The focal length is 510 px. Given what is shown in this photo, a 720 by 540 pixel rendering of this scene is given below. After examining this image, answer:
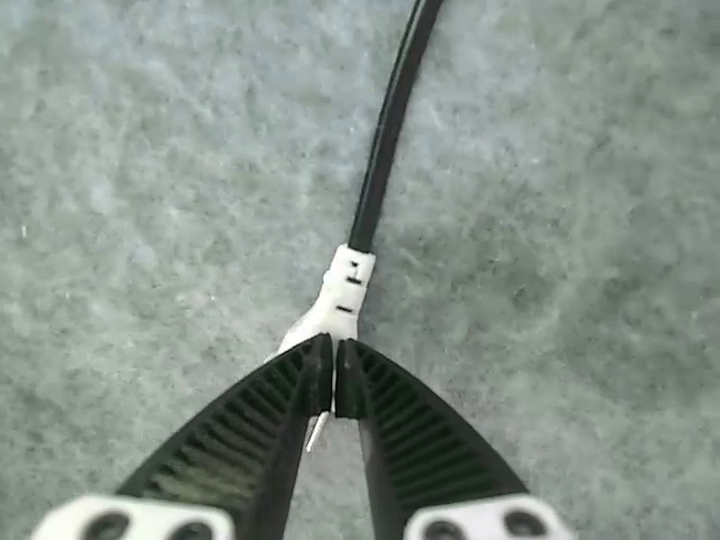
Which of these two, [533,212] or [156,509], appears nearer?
[156,509]

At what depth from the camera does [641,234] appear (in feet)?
0.396

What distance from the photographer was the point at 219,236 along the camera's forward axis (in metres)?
0.125

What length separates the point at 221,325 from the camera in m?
0.132

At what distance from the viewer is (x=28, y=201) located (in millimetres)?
124

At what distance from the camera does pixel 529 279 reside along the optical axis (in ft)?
0.409

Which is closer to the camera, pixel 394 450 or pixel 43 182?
pixel 394 450

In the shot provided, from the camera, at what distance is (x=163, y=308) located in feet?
0.429

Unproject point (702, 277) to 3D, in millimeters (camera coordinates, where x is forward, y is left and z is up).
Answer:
(123, -84, -3)

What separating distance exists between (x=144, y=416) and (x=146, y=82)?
86 millimetres

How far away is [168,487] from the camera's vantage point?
0.079 metres

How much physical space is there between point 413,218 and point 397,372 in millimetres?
37

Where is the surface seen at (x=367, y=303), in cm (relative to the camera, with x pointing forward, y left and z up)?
(12.8, -0.3, -1.0)

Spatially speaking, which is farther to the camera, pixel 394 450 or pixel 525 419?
pixel 525 419

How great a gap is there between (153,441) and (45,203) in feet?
0.226

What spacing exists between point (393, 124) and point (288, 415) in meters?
0.066

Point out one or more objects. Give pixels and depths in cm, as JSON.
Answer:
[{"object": "metal prong", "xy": [317, 430], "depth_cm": 13.8}, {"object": "white two-prong plug", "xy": [340, 295], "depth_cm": 12.5}]

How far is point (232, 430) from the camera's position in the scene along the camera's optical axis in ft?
0.306
